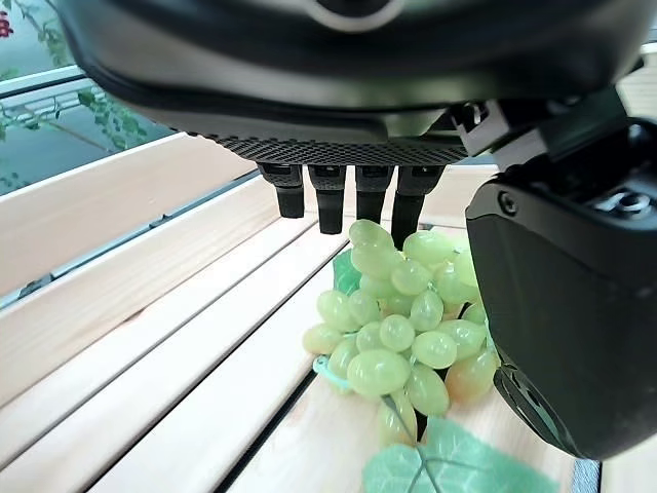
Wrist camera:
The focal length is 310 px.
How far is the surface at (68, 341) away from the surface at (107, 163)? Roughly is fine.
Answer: ~144 mm
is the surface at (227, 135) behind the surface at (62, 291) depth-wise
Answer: No
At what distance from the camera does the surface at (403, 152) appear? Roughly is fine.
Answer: ~83 mm
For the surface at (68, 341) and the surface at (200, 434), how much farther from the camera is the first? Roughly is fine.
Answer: ~72 mm
